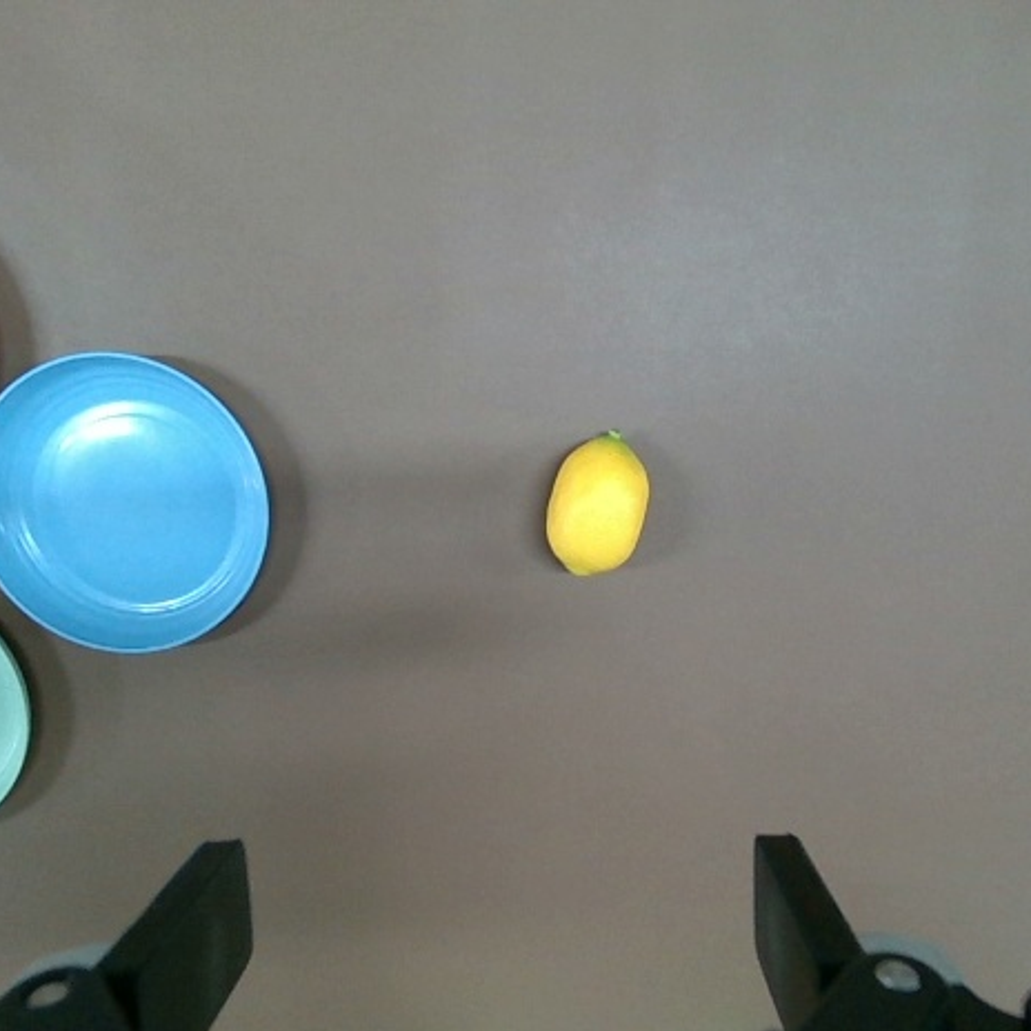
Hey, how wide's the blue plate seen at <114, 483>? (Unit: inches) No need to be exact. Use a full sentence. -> The blue plate seen at <114, 483> is roughly 8 inches across.
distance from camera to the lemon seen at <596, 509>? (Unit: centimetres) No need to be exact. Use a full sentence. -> The lemon seen at <596, 509> is at a depth of 53 centimetres.
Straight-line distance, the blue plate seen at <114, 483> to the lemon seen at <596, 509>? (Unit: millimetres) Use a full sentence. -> The distance of the blue plate seen at <114, 483> from the lemon seen at <596, 509> is about 324 millimetres.
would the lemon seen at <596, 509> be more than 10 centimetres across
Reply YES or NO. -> NO
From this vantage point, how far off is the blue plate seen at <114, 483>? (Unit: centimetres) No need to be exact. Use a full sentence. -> The blue plate seen at <114, 483> is at a depth of 57 centimetres.
